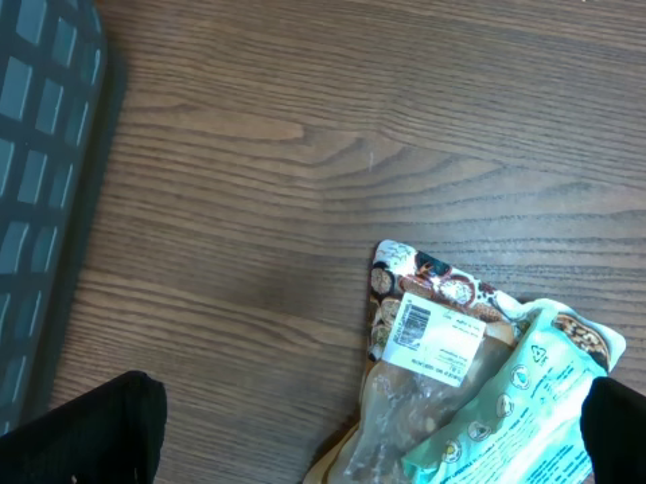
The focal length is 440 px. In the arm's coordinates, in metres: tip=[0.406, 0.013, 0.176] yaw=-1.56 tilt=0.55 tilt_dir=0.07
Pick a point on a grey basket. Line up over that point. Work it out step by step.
Grey basket: pixel (20, 47)
Spot straight below the gripper: (377, 328)
Offset right in the image ≈ -0.156 m
Offset up in the image ≈ 0.127 m
Image right, in the arm's axes = (cos(yaw), sin(yaw)) = (cos(-1.56), sin(-1.56)) = (0.011, -1.000)
Image up, in the arm's axes = (-sin(yaw), cos(yaw)) = (1.000, 0.011)
Move = offset right × image right + offset up × image up = -0.156 × (0.011, -1.000) + 0.127 × (1.000, 0.011) = (0.125, 0.157) m
Goal = tip + move = (0.406, 0.013) + (0.125, 0.157) = (0.531, 0.170) m
Length of the move = √(0.125² + 0.157²) = 0.201 m
Already lined up (within 0.02 m)? 0.201 ≥ 0.02, so no
